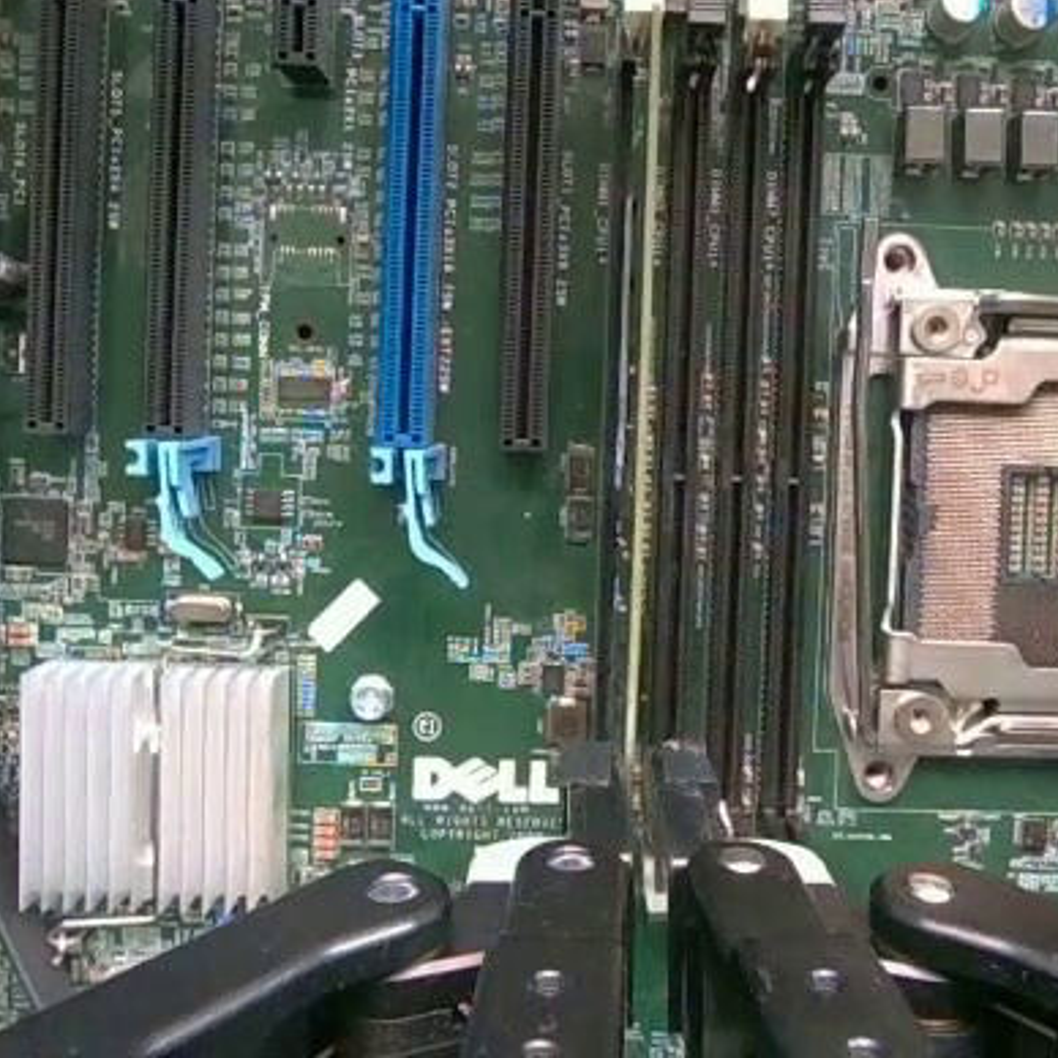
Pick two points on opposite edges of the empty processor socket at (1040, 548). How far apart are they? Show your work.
Actual span ≈ 8.4 cm
Opposite edges: (1036, 759), (1045, 296)
Span in pixels = √((1045 - 1036)² + (759 - 296)²) = 463 px
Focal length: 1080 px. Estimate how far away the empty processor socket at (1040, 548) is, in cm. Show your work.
Depth = focal length · actual span / span in pixels = 1080 · 8.4 / 463 = 19.6 cm
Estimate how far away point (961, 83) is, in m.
0.195
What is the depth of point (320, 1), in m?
0.184
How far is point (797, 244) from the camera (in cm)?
19.2
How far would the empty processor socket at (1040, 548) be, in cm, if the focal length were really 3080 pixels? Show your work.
Depth = focal length · actual span / span in pixels = 3080 · 8.4 / 463 = 55.9 cm
